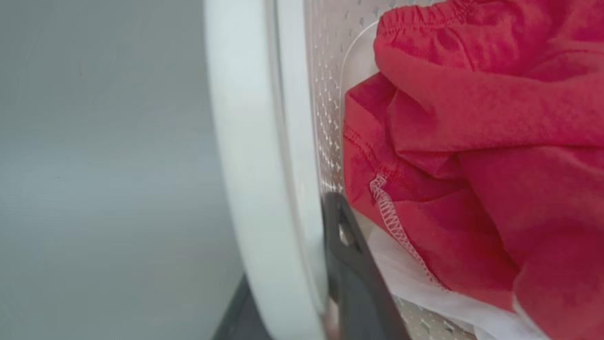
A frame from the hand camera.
Tell me the distance from the camera to pixel (46, 301). Give it in cm. 25.9 centimetres.
How much farther from the camera is pixel (154, 137) than pixel (344, 15) in cm? That's about 9.5 centimetres.
pixel (16, 276) or pixel (3, 79) nearer to camera Pixel (16, 276), by the look of it.
